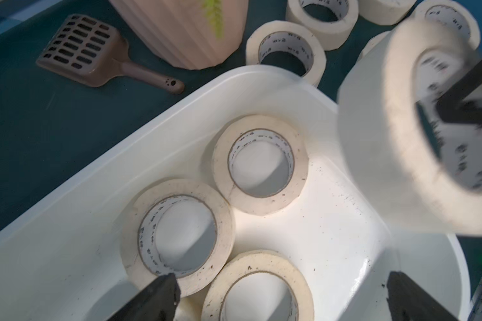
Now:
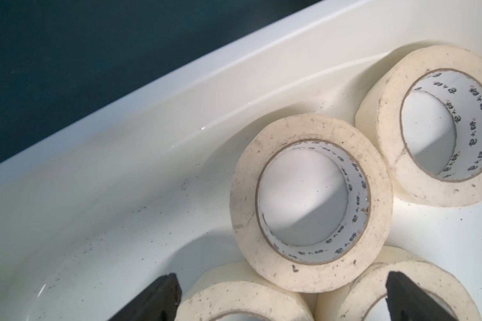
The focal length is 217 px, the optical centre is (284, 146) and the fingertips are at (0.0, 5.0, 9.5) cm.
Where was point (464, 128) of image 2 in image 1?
[287, 157]
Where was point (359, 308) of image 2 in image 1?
[218, 296]
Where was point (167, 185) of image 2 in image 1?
[84, 254]
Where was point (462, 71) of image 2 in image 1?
[263, 128]
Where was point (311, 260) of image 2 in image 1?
[183, 274]
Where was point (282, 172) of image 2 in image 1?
[172, 221]
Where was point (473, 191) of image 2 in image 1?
[284, 198]
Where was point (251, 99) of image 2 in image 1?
[125, 182]
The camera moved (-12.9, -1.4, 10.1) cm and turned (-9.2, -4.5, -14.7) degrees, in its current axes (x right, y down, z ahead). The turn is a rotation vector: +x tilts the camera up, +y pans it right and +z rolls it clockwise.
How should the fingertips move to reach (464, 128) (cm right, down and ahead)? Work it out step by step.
Same point in image 1: (287, 157)
Lens distortion: small
With the camera's turn undone = (287, 157) rotated by (9.2, 4.5, 14.7) degrees = (306, 125)
Disparity in x = 306 − 464 = -158 px
Pixels from centre = 306 − 284 = 22 px
Depth = (focal length × move right − pixels from centre × move ahead) ÷ disparity = (217 × (-12.9) − 22 × 10.1) ÷ (-158) = (-2799.3 − 222.2) ÷ (-158) = -3021.5 ÷ (-158) = 19.1 cm
Right of the camera = (x − centre x) × depth ÷ focal length = (464 − 284) × 19.1 ÷ 217 = 15.8 cm
Down from the camera = (y − centre y) × depth ÷ focal length = (128 − 146) × 19.1 ÷ 217 = -1.6 cm
From the fingertips = (right, down, depth) − fingertips = (15.8, -1.6, 19.1) − (0.0, 5.0, 9.5) = (15.8, -6.6, 9.6) cm
Between the fingers? no
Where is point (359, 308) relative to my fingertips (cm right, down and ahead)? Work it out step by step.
Same point in image 1: (218, 296)
Lens distortion: small
With the camera's turn undone = (218, 296) rotated by (9.2, 4.5, 14.7) degrees = (213, 230)
Disparity in x = 213 − 359 = -146 px
Pixels from centre = 213 − 284 = -71 px
Depth = (focal length × move right − pixels from centre × move ahead) ÷ disparity = (217 × (-12.9) − (-71) × 10.1) ÷ (-146) = (-2799.3 − (-717.1)) ÷ (-146) = -2082.2 ÷ (-146) = 14.3 cm
Right of the camera ≈ 4.9 cm
Down from the camera ≈ 10.0 cm
From the fingertips = (right, down, depth) − fingertips = (4.9, 10.0, 14.3) − (0.0, 5.0, 9.5) = (4.9, 5.0, 4.8) cm
Between the fingers? no
